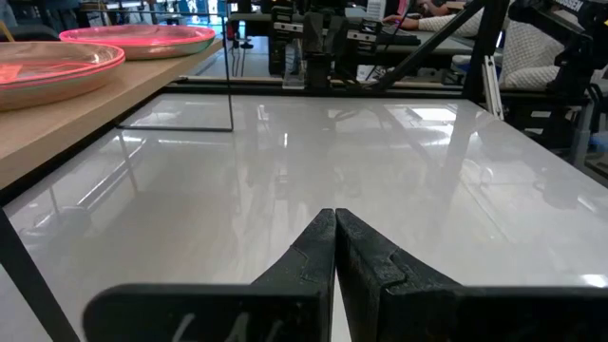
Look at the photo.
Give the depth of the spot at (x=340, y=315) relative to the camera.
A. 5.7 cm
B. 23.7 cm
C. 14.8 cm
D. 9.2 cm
B
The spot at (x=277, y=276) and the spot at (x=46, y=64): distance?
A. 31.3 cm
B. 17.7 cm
A
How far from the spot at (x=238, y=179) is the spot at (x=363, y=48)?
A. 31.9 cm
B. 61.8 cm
A
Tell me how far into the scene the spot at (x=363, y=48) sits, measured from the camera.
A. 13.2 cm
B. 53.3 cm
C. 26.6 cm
B
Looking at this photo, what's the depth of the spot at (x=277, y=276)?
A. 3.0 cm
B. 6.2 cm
B
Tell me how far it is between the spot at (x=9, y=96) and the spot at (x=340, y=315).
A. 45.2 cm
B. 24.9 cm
B
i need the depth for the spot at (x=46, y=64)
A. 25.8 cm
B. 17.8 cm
A
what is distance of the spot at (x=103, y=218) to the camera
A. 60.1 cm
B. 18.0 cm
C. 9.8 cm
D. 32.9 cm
D
